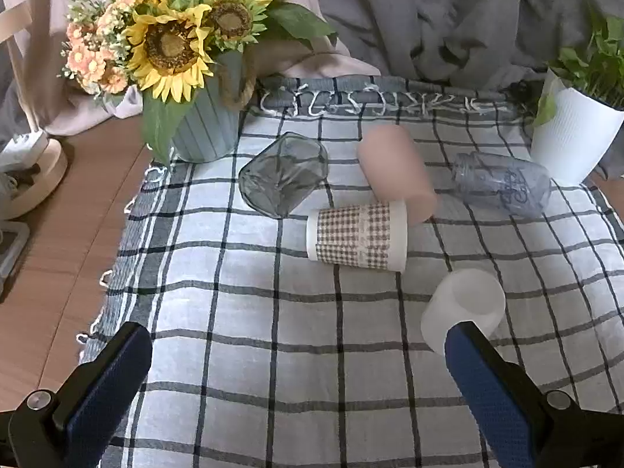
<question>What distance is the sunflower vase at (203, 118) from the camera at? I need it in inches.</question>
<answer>about 16.6 in</answer>
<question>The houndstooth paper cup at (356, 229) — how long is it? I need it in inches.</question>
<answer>about 3.7 in</answer>
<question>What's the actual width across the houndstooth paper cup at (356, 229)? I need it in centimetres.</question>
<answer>about 5.7 cm</answer>
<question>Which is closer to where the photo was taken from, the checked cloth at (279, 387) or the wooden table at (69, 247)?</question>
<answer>the checked cloth</answer>
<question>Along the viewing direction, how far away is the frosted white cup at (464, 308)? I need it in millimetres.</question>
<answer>about 253 mm</answer>
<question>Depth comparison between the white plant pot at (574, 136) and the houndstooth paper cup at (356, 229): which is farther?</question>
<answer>the white plant pot</answer>
